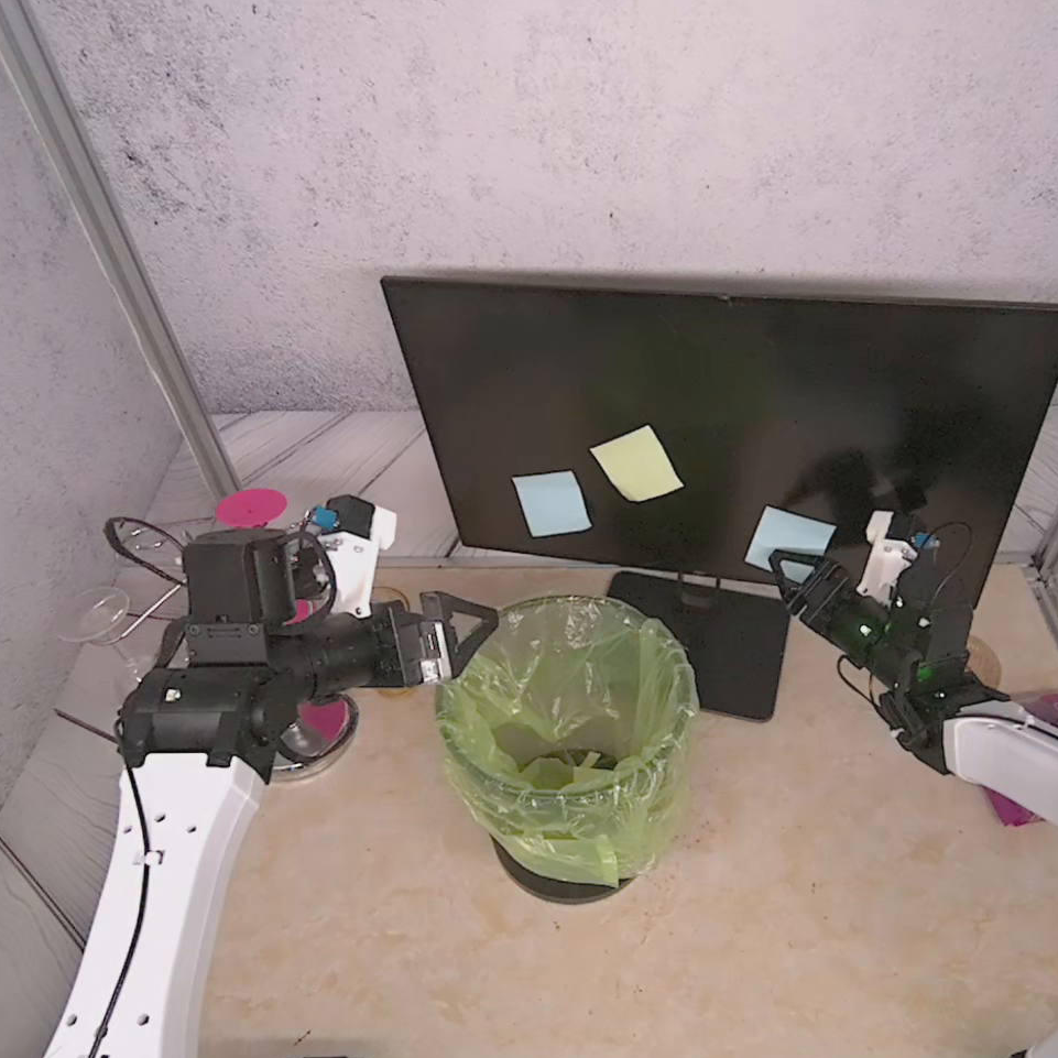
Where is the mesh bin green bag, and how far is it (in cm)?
(566, 719), 89.2 cm
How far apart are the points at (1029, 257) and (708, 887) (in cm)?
78.7
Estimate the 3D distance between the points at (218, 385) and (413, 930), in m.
0.706
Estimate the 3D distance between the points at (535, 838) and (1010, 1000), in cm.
52.0
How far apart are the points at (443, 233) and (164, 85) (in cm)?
28.5
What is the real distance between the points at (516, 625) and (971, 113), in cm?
67.9
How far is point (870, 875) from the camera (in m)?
0.922
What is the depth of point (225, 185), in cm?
87.1
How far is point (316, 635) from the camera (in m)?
0.589
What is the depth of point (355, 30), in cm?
77.0
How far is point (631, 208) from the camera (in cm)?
89.1
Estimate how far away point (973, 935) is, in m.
0.876
